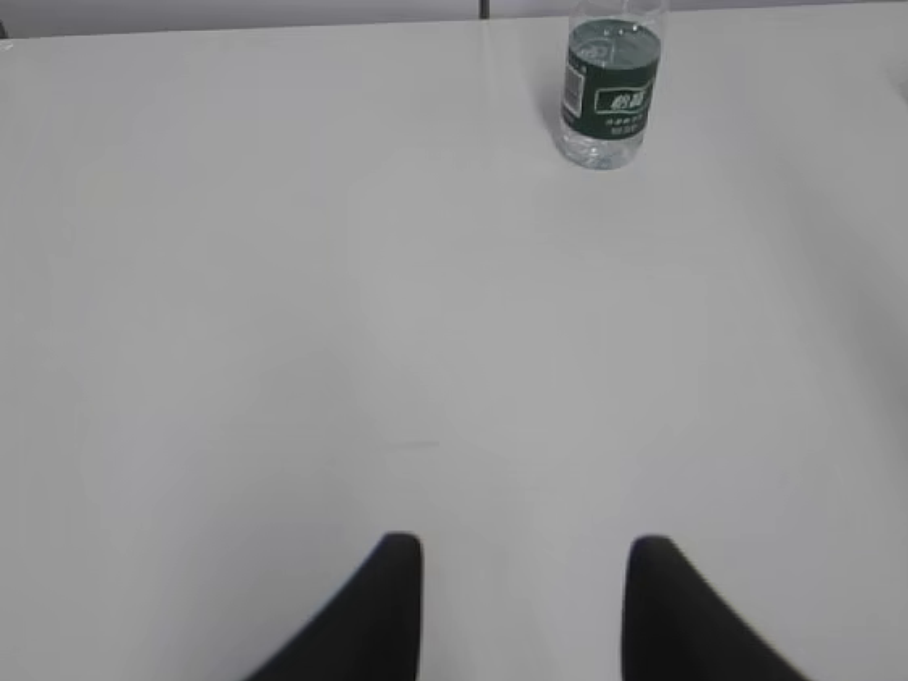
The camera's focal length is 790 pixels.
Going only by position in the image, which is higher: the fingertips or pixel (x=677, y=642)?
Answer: The fingertips
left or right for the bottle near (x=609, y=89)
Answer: Right
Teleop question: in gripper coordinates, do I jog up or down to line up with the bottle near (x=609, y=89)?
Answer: Up
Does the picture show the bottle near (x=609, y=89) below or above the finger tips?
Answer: Above
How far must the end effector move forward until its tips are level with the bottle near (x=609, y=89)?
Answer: 440 mm
